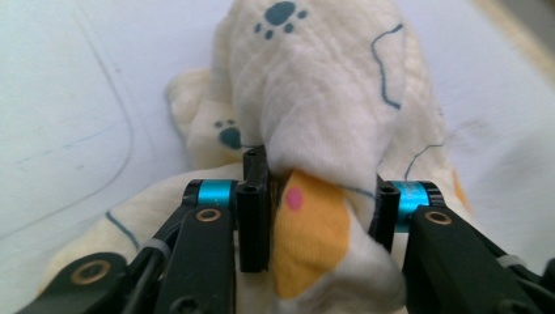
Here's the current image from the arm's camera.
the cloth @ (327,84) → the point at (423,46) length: 19.0 centimetres
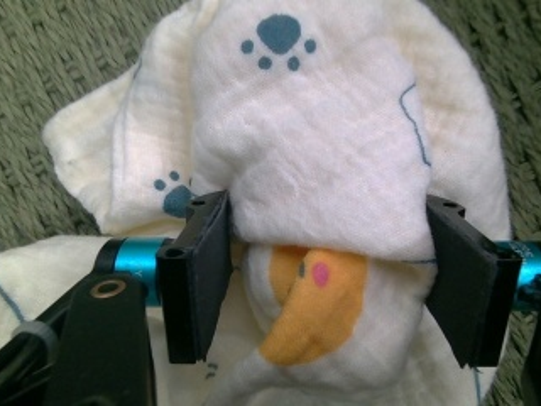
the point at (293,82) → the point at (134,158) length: 4.9 centimetres
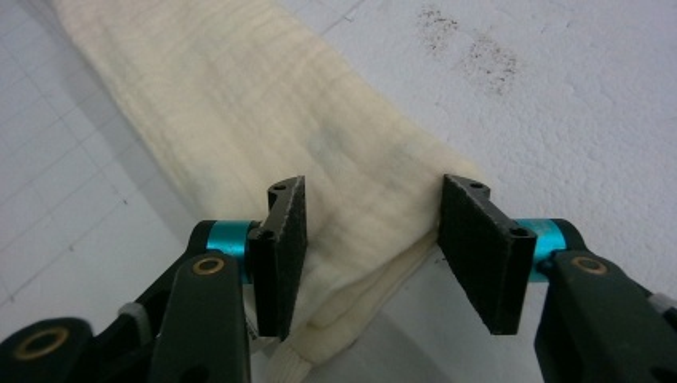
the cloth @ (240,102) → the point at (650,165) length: 14.5 centimetres
